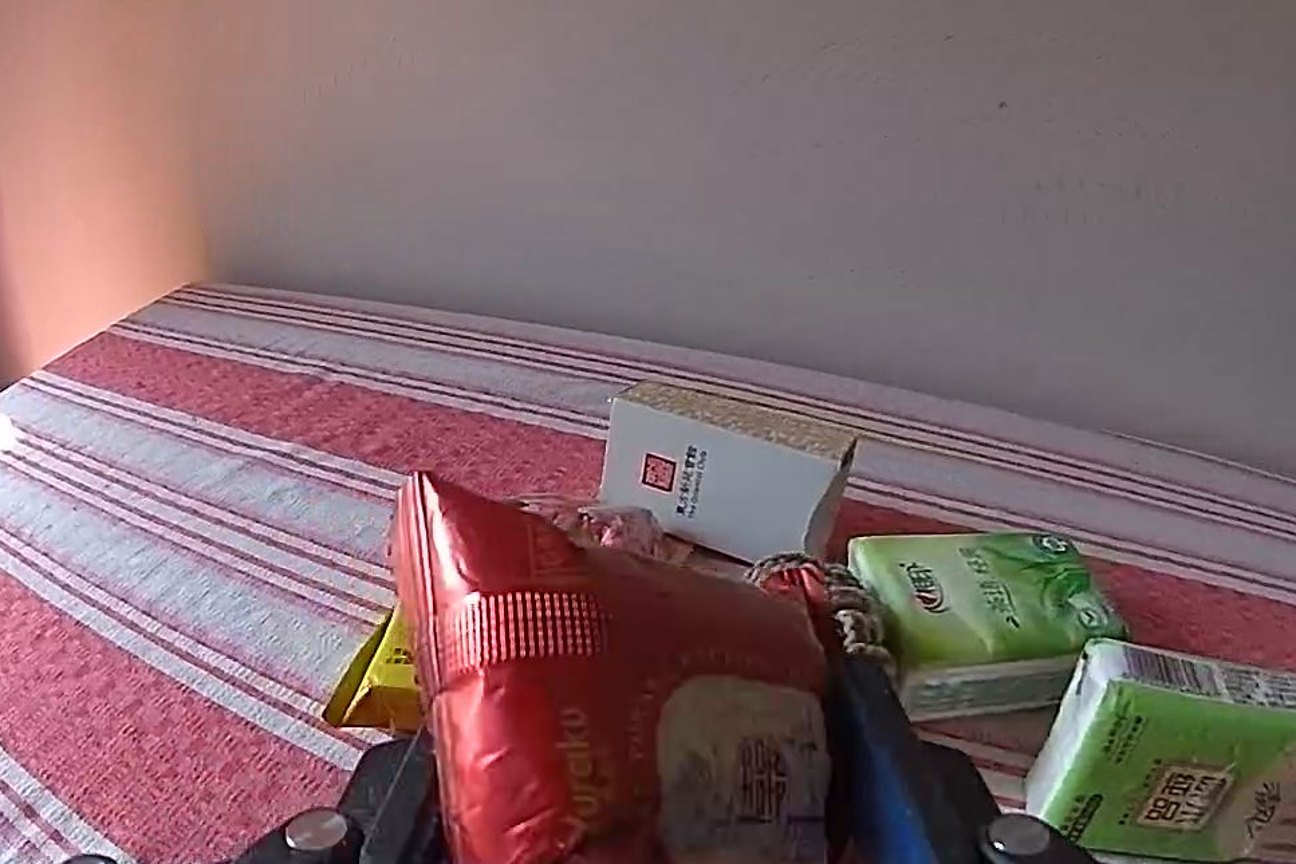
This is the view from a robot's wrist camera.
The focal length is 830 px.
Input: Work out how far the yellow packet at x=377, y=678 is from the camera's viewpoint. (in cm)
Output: Somewhere near 18.9 cm.
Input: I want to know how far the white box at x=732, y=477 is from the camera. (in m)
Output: It's about 0.251 m away.
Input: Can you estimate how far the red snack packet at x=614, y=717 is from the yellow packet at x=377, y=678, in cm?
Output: That's roughly 13.2 cm.
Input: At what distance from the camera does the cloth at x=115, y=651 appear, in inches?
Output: Somewhere near 8.2 in.
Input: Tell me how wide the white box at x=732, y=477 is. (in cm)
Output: Around 4.7 cm, I'd say.
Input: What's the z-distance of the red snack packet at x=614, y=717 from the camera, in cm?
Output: It's roughly 7.8 cm from the lens.
